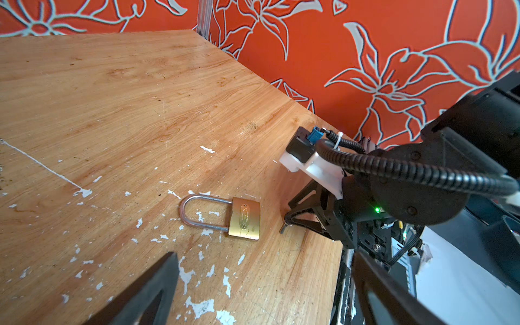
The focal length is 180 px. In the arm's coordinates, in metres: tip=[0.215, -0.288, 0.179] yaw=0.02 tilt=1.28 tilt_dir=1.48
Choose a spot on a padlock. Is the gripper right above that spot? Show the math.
Padlock: at (244, 222)
Spot straight below the gripper: (212, 313)
Gap right in the image ~ 0.026 m
Gap up in the image ~ 0.097 m
Image right, in the arm's axes = (cos(yaw), sin(yaw)) = (cos(0.02), sin(0.02)) = (1.000, 0.020)
Image up, in the arm's axes = (-sin(yaw), cos(yaw)) = (-0.020, 1.000)
Move = gap right * image right + gap up * image up = 0.026 * (1.000, 0.020) + 0.097 * (-0.020, 1.000) = (0.024, 0.098) m
Goal = tip + move = (0.215, -0.288) + (0.024, 0.098) = (0.239, -0.190) m
Distance to move = sqrt(0.024**2 + 0.098**2) = 0.101 m
Lined up (within 0.02 m)? 0.101 >= 0.02, so no
